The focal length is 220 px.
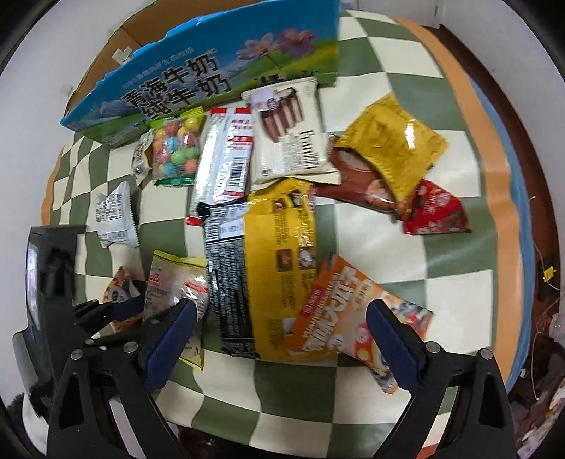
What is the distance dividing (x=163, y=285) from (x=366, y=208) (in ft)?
0.66

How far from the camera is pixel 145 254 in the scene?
8.67 inches

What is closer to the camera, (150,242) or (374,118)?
(374,118)

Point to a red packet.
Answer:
[434, 212]

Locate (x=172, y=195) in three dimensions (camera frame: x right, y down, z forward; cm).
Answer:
(-12.1, -4.5, 21.5)

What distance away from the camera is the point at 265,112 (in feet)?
0.59

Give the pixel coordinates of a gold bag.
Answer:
(392, 148)

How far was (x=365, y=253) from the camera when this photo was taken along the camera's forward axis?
0.17 meters

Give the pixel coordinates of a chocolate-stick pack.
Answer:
[293,131]

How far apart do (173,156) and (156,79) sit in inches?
3.41

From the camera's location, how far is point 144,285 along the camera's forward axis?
0.712ft

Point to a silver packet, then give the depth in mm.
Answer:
(226, 159), 188 mm

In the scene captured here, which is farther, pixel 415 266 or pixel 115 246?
pixel 115 246

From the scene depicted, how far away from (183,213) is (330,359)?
0.20m

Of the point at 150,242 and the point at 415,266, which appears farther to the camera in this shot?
the point at 150,242

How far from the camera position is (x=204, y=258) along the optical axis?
19.5 centimetres

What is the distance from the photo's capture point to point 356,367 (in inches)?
6.45

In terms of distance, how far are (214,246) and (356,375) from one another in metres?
0.17

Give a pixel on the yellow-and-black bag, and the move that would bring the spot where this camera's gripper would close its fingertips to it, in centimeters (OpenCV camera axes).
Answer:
(261, 268), offset (-1.8, -1.1, 4.7)

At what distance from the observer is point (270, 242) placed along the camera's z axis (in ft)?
0.58

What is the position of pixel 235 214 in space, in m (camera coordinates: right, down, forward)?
(-0.041, -0.020, 0.186)

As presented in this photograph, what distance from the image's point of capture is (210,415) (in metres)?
0.19

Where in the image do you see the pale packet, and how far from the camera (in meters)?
(173, 282), 0.187 meters
